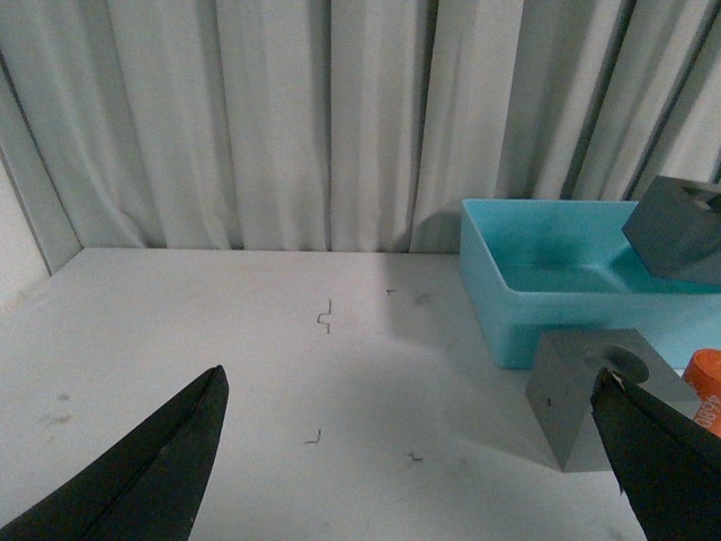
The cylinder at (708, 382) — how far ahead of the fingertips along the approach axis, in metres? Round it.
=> About 0.19 metres
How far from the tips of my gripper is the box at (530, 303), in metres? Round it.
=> About 0.36 metres
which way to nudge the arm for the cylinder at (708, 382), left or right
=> Right
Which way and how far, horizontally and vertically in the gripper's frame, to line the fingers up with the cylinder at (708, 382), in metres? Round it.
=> 0.27 metres right, then 0.18 metres down
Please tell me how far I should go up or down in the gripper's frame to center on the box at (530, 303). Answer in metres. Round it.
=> 0.16 metres down
